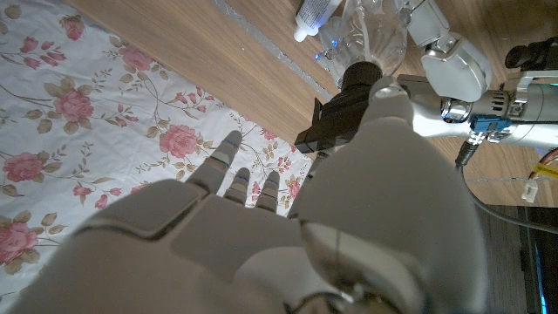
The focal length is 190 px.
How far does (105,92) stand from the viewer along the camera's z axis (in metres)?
0.41

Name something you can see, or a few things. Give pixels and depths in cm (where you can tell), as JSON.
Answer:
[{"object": "black pump", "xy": [359, 80]}, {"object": "flowered cloth", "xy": [78, 96], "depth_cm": 39.1}]

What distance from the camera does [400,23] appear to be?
0.17 meters

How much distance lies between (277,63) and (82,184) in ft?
1.44

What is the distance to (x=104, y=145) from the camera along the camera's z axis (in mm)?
404

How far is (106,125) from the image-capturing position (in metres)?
0.41

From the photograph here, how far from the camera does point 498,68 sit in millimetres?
264

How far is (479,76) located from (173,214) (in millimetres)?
251

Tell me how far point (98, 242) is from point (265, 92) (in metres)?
0.44

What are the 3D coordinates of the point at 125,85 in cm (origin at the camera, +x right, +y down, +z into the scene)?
(-35.0, -16.3, 43.5)

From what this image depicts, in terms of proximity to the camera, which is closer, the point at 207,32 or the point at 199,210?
the point at 199,210

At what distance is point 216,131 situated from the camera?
53.8cm

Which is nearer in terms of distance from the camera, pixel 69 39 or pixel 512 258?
pixel 69 39

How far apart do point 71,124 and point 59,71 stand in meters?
0.10

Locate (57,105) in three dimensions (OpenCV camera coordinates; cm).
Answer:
(-43.2, -10.3, 37.4)

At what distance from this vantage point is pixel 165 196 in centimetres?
6.6

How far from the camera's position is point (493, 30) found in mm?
227

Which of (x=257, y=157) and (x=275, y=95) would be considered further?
(x=257, y=157)
